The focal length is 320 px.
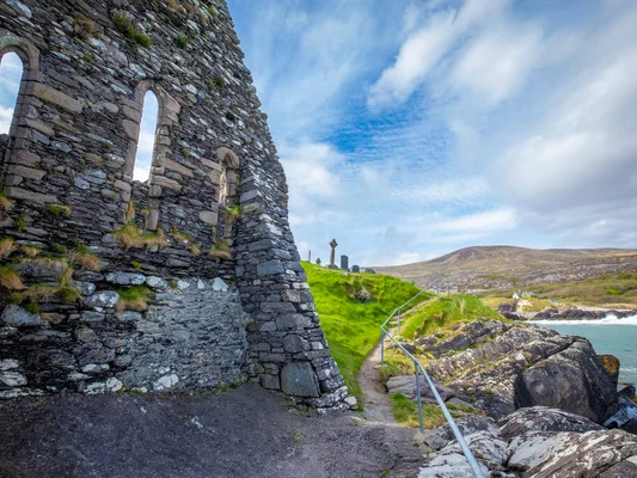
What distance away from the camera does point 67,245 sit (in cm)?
617

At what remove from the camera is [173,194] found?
827 centimetres

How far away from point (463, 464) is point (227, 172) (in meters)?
9.25

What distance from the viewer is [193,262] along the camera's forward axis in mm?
8395

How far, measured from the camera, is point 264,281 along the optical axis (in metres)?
9.11

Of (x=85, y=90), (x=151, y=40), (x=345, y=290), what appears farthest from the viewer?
(x=345, y=290)

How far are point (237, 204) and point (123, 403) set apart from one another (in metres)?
5.95

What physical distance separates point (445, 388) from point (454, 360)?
134 inches

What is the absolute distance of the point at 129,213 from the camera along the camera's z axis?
7.30 metres

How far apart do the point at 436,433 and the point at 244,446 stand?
14.1ft

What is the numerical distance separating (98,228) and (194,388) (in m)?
4.14

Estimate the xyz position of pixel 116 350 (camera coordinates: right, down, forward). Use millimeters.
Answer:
(-4004, 2220, 6415)

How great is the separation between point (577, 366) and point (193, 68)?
58.1ft

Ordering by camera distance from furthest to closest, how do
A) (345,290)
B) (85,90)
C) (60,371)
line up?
(345,290) → (85,90) → (60,371)

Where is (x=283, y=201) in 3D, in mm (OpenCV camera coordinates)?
(-1216, -1330, 11328)

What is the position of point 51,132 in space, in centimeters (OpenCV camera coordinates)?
(-503, -202, 613)

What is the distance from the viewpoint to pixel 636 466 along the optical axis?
3.28m

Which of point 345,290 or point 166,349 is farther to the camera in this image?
point 345,290

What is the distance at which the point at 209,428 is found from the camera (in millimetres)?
6559

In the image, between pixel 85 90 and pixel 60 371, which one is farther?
pixel 85 90

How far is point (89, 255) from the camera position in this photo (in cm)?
626

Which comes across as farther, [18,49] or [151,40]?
[151,40]

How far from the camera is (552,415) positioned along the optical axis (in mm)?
6246
